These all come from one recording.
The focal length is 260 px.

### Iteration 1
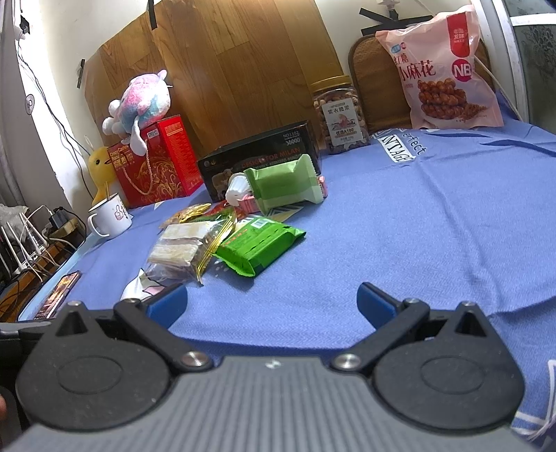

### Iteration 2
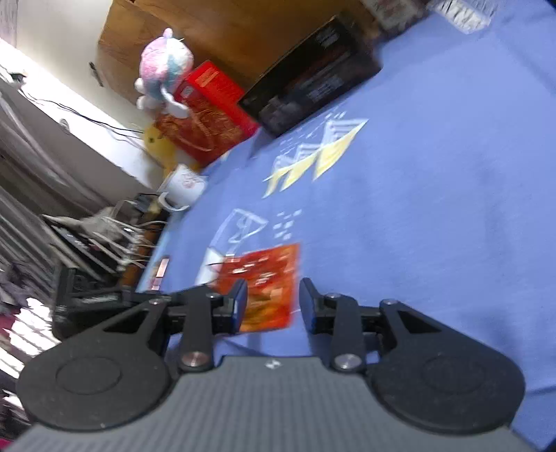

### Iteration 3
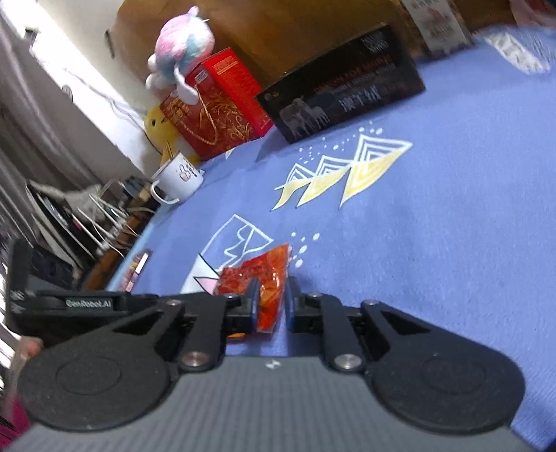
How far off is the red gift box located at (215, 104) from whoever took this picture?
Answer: ~468 mm
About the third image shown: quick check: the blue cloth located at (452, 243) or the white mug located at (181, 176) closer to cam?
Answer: The blue cloth
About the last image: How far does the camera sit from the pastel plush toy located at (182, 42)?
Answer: ~376 mm
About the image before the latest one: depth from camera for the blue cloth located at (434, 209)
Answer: ~118 mm
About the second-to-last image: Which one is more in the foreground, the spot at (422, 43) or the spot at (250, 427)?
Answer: The spot at (250, 427)
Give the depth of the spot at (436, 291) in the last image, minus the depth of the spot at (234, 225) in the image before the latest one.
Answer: -214 mm
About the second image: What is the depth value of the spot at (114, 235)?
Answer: ~821 mm
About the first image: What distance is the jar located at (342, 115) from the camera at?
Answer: ~457 mm
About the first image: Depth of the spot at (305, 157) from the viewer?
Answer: ~294 mm
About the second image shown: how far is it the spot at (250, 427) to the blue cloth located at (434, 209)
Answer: ~130 mm
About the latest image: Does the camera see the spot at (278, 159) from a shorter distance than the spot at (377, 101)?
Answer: No
